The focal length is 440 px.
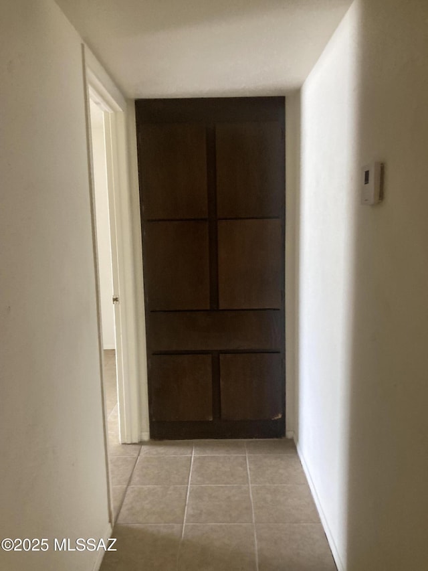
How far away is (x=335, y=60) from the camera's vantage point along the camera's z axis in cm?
180

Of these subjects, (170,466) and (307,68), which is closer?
(307,68)

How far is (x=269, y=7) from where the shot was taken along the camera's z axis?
1.57 m

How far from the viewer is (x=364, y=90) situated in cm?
145

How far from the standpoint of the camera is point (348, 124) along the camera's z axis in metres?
1.65

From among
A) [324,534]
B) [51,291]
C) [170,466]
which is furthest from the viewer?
[170,466]

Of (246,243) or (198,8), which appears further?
(246,243)

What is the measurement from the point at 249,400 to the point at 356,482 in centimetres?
137

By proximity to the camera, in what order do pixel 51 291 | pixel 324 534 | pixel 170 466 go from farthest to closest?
pixel 170 466 > pixel 324 534 > pixel 51 291

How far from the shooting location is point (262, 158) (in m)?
2.76

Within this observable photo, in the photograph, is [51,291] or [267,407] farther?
[267,407]

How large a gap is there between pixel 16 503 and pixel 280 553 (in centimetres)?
131

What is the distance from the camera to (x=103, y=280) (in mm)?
5145

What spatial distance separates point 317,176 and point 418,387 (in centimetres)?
137

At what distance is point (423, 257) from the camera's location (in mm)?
1053

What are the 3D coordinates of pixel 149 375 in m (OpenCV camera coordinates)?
(-0.43, 0.60, 2.94)

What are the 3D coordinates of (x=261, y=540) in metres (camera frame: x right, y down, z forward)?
(0.22, 1.18, 2.03)

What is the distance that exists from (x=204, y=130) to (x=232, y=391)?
5.56 ft

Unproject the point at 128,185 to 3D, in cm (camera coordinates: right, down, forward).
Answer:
(-53, -63, 275)

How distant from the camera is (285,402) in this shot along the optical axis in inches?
116

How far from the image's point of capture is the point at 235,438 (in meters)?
2.99

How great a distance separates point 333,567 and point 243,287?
61.9 inches

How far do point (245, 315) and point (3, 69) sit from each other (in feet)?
6.74
